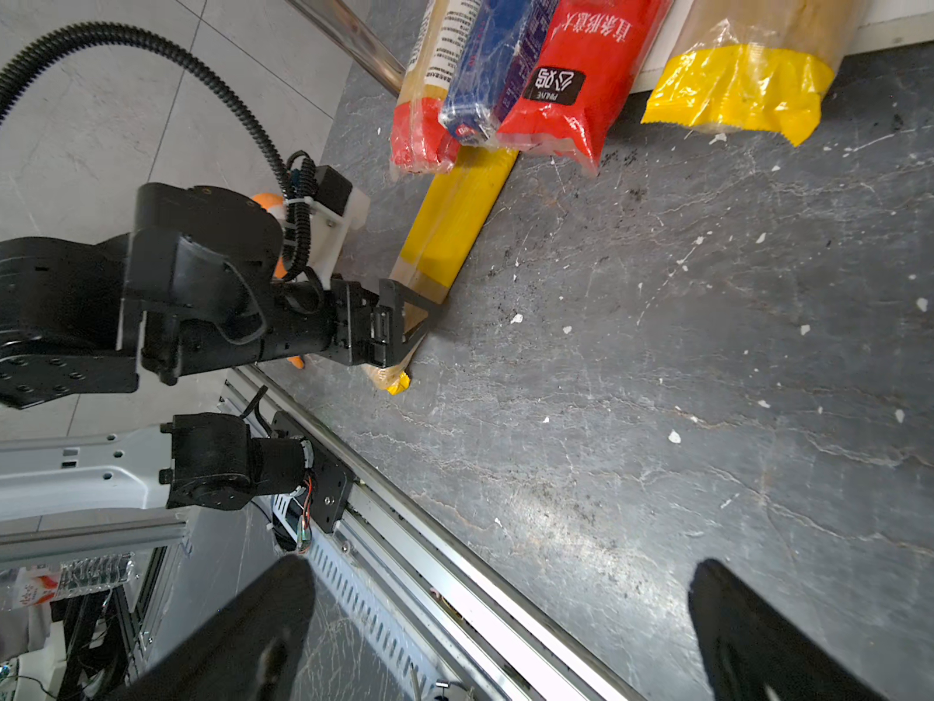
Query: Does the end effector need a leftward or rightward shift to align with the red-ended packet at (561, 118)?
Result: right
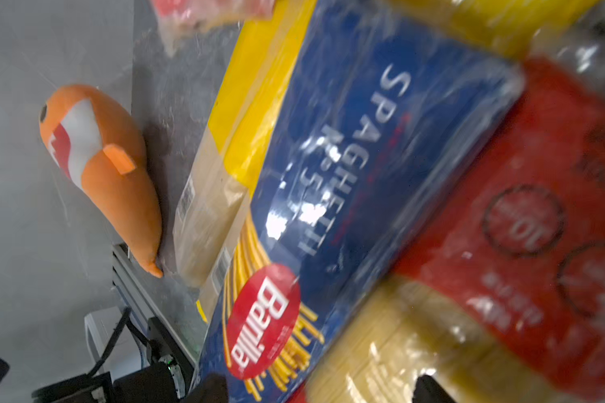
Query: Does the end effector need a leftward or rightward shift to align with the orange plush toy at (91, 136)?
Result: left
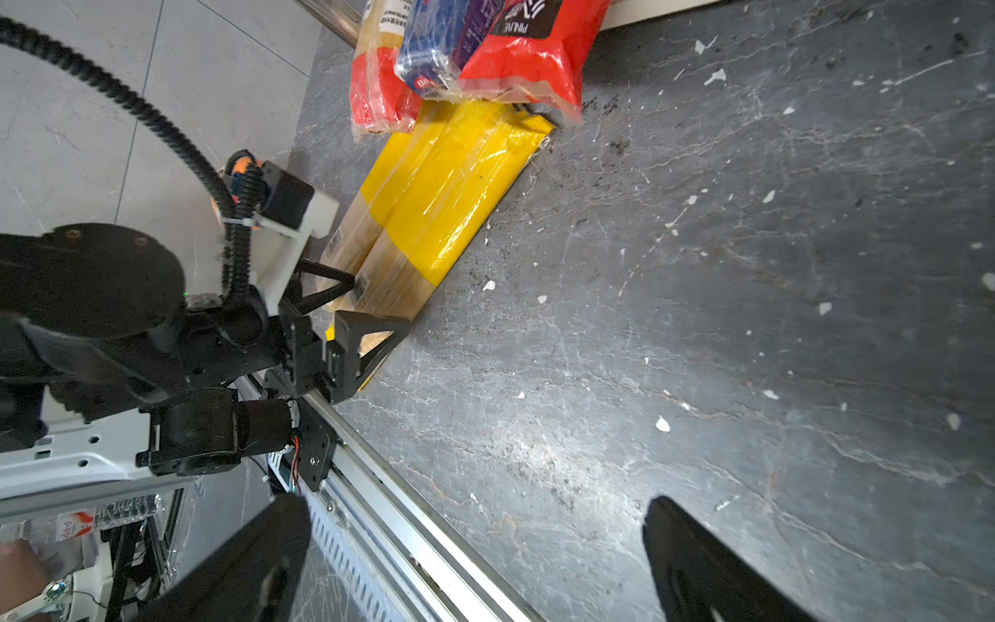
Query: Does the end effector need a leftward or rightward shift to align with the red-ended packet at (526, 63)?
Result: right
